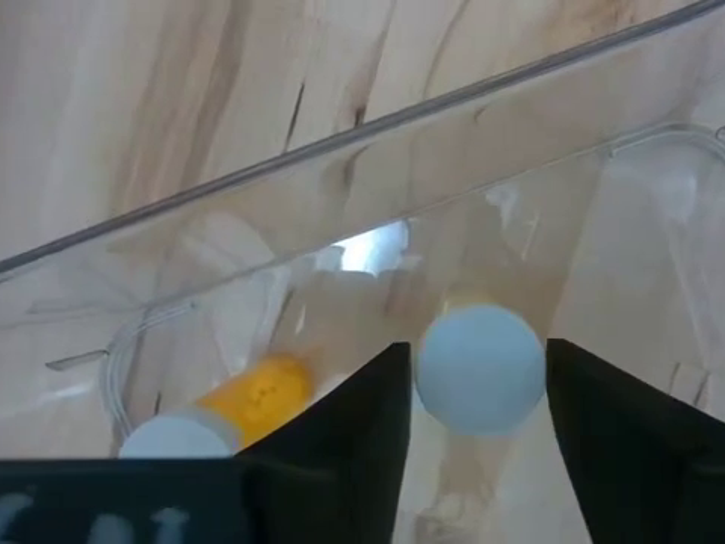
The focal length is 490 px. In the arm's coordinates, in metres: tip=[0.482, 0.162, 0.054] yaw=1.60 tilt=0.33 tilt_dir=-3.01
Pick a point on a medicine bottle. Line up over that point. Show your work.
Medicine bottle: pixel (481, 370)
Going straight down, the gripper lands at: (475, 362)
Error right in the picture: about 0.000 m
Error up in the picture: about 0.001 m
Picture right, in the arm's axes = (cos(yaw), sin(yaw)) = (cos(1.60), sin(1.60)) = (-0.029, 1.000)
Picture up, in the arm's axes = (-sin(yaw), cos(yaw)) = (-1.000, -0.029)
Move = error right * picture right + error up * picture up = 0.000 * (-0.029, 1.000) + 0.001 * (-1.000, -0.029) = (-0.001, 0.000) m
Goal = tip + move = (0.482, 0.162) + (-0.001, 0.000) = (0.481, 0.162) m
Length of the move = sqrt((-0.001)^2 + 0.000^2) = 0.001 m
Already lined up (within 0.02 m)? 0.001 < 0.02, so yes
